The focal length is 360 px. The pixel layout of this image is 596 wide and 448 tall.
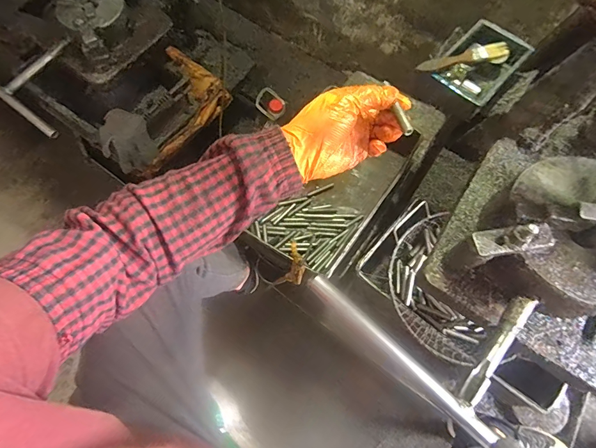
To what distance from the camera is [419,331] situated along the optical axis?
74.1 centimetres

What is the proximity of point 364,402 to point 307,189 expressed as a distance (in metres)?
0.85

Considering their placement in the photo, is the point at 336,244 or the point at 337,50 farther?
the point at 337,50

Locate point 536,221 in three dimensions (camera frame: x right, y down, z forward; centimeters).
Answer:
(28.1, -0.3, 42.7)

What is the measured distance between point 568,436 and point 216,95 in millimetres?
1360

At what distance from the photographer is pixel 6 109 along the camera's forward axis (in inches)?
64.01

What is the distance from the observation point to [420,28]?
1399 millimetres

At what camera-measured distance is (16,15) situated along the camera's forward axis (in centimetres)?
125.9

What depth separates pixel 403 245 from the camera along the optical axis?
2.763 ft

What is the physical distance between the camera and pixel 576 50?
99.3cm

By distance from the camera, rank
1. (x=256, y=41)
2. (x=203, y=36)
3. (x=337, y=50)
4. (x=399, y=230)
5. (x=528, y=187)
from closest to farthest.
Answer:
(x=528, y=187) < (x=399, y=230) < (x=203, y=36) < (x=337, y=50) < (x=256, y=41)

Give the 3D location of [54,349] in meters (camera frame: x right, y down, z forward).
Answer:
(-0.181, 0.093, 0.269)

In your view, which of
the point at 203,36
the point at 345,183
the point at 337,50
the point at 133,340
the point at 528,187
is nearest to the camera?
the point at 528,187

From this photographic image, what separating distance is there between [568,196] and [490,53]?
26.1cm

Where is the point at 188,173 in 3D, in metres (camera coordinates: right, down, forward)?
(-0.116, -0.053, 0.383)

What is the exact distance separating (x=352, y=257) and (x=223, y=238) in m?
0.52

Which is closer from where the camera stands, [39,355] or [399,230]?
[39,355]

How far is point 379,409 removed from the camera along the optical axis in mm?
1309

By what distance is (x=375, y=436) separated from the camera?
4.219ft

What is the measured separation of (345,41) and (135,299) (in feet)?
5.49

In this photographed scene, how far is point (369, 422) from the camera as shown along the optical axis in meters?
1.30

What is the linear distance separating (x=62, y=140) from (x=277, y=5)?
1.24m

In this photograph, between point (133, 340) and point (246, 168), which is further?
point (133, 340)
